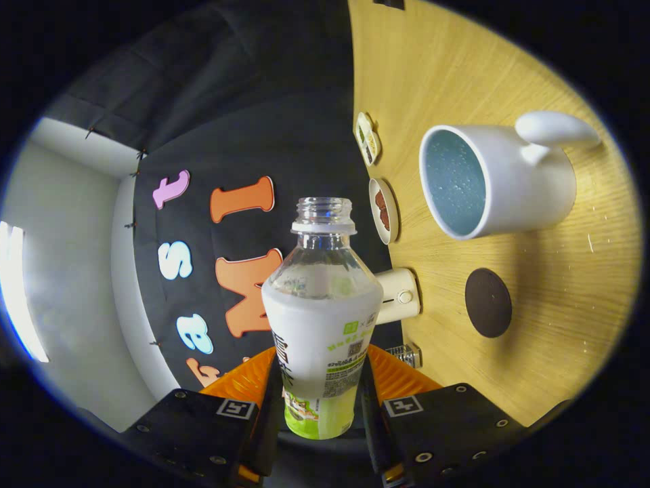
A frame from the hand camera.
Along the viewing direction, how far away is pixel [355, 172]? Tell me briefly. I'd say 73.9 centimeters.
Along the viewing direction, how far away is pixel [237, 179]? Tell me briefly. I'd say 81.2 centimeters.
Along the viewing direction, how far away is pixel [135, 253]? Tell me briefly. I'd say 93.2 centimeters.
